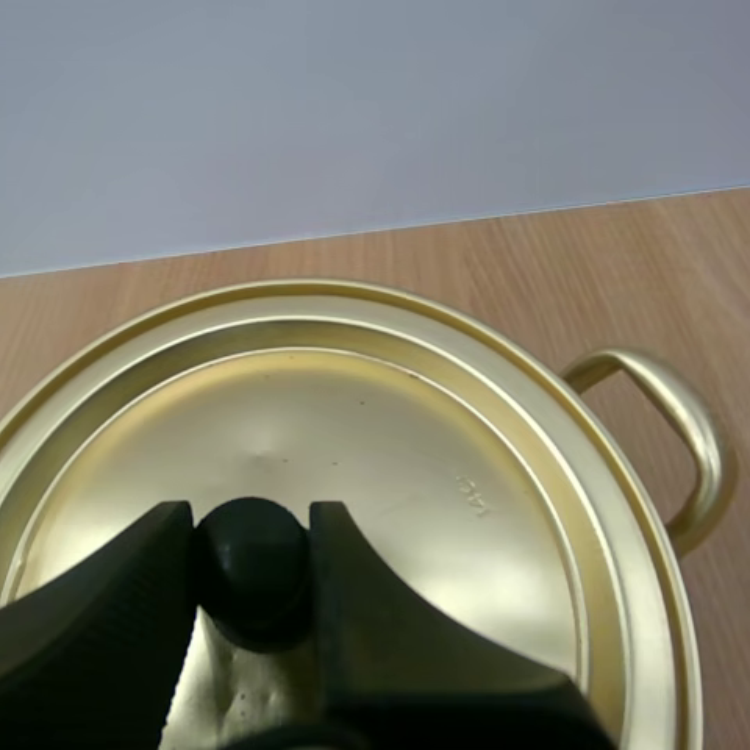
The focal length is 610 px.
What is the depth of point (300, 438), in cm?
16.4
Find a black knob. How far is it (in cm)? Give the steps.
Position in the image: (255, 560)
Endpoints: (250, 497), (256, 650)
Span in pixels = √((256 - 250)² + (650 - 497)²) = 153 px
Real span ≈ 2.8 cm
Distance = focal length · real span / span in pixels = 610 · 2.8 / 153 = 11.2 cm
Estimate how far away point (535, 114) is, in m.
0.262
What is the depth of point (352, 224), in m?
0.318
